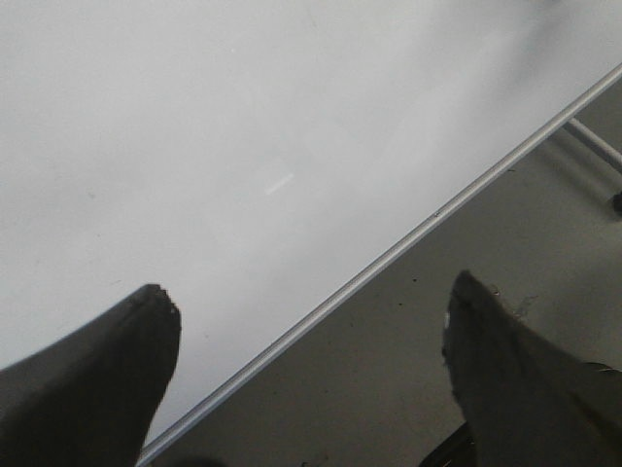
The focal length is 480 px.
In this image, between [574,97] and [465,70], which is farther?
[574,97]

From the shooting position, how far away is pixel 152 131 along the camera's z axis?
315 mm

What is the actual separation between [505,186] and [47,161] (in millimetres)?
1111

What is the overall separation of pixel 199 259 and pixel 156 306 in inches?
10.90

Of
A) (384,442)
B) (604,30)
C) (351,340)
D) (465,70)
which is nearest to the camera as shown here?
(465,70)

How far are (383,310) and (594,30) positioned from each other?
2.503ft

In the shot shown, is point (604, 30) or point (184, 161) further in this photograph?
point (604, 30)

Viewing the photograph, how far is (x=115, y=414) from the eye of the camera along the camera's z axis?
0.086 metres

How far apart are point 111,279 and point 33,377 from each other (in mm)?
291

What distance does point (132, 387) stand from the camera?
0.092 m

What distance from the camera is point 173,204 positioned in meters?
0.344

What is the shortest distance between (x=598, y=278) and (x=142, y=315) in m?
1.214

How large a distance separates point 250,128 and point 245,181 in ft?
0.135

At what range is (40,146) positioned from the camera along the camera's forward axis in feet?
0.936

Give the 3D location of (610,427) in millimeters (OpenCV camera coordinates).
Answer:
(39, 28, 62)

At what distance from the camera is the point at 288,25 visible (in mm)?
330

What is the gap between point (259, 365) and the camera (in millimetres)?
452

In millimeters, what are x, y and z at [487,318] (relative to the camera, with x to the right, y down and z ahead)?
(34, 21, 92)

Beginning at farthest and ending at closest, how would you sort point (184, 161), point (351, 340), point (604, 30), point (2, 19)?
point (351, 340)
point (604, 30)
point (184, 161)
point (2, 19)

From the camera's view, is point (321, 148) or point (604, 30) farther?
point (604, 30)

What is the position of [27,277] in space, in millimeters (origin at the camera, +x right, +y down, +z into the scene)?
(-186, 43, 314)

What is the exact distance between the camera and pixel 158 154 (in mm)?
323

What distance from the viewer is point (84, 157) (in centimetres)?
30.0
